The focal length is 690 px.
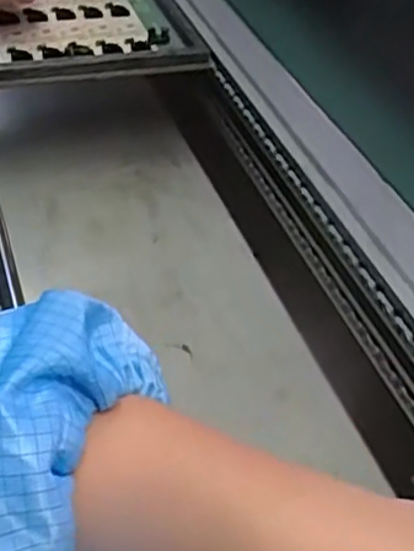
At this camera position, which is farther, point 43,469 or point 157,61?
point 157,61

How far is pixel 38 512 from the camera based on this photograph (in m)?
0.196

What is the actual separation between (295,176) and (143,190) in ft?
0.568

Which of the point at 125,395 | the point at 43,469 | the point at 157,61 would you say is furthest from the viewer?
the point at 157,61

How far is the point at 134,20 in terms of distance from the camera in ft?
1.900

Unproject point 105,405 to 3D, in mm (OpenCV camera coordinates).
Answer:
(-34, 43, 228)

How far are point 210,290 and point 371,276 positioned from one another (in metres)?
0.144

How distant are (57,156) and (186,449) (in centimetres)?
47.4

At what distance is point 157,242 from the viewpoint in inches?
21.68

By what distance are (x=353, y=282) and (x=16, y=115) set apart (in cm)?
40.4

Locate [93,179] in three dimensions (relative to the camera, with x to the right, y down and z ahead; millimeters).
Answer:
(-101, -85, 605)

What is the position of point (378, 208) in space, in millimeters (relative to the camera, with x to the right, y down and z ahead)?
(107, -43, 438)

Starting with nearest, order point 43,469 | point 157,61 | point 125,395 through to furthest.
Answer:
point 43,469, point 125,395, point 157,61

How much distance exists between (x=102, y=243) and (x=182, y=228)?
2.64 inches

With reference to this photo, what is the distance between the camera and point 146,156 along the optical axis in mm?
638

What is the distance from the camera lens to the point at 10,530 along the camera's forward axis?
194 mm

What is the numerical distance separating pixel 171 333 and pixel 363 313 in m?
0.139

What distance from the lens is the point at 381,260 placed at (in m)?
0.406

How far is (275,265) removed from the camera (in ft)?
1.754

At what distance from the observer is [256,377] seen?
1.543 ft

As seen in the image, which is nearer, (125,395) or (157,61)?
(125,395)

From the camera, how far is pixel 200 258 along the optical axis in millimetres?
540
